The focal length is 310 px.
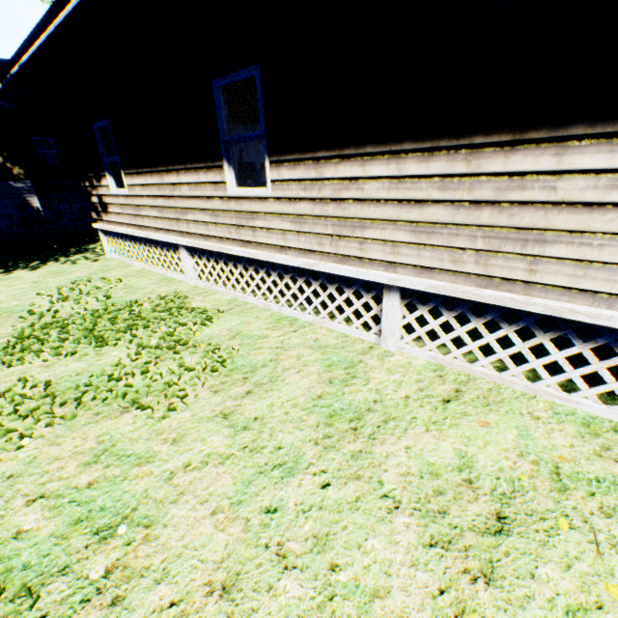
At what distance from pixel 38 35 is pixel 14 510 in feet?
22.1

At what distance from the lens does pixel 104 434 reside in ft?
10.0

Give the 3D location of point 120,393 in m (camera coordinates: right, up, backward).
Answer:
(-2.22, -0.99, -3.63)

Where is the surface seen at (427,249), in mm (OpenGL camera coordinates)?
(1308, 657, -3416)

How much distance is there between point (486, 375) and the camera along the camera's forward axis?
354 cm

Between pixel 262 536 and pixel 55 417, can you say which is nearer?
pixel 262 536

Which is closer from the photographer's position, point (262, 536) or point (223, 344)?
point (262, 536)

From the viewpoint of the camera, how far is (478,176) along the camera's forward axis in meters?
2.88

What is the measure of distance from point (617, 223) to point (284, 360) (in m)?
3.48

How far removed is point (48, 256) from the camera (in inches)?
423

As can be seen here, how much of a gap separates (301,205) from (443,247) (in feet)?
6.59

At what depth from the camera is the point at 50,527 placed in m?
2.25

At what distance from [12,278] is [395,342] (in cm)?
1020

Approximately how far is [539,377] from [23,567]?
4.85m

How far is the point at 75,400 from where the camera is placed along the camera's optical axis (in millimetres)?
3516

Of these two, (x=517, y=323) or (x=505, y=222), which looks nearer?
(x=505, y=222)

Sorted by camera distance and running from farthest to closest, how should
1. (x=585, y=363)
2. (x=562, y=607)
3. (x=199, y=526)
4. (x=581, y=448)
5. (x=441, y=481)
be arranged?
(x=585, y=363) > (x=581, y=448) > (x=441, y=481) > (x=199, y=526) > (x=562, y=607)

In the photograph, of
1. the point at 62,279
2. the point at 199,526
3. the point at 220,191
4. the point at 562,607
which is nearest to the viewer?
the point at 562,607

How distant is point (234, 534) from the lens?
2.14m

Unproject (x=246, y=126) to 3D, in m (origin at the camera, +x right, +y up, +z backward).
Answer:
(-2.62, 7.65, -12.98)

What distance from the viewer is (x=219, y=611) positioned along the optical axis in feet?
5.80

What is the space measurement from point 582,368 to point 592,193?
1.60 m

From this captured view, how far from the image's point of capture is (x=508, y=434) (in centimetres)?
283
